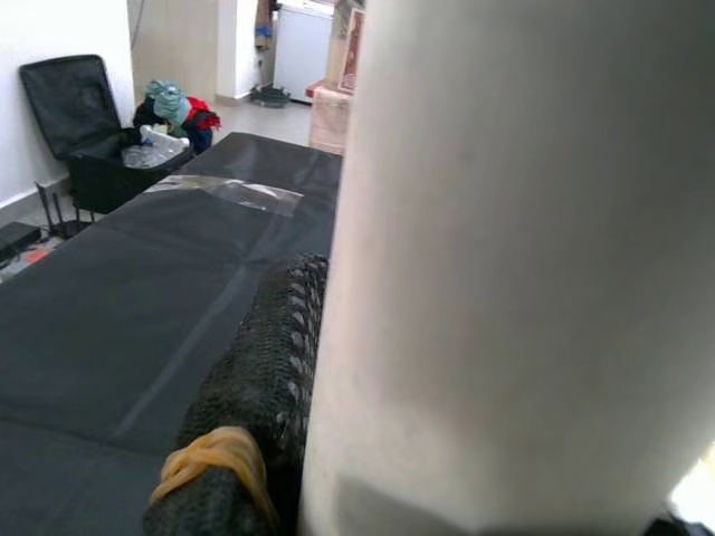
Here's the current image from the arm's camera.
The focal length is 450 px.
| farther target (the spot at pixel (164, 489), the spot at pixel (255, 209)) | spot at pixel (255, 209) |
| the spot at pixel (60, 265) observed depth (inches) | 13.1 |
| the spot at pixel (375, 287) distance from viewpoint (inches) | 2.4 |
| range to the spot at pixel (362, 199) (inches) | 2.4 |
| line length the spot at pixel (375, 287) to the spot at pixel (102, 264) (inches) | 13.5 |
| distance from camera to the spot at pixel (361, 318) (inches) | 2.4 |
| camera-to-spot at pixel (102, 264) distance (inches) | 13.5 |
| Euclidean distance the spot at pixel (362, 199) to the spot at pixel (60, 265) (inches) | 13.8 |
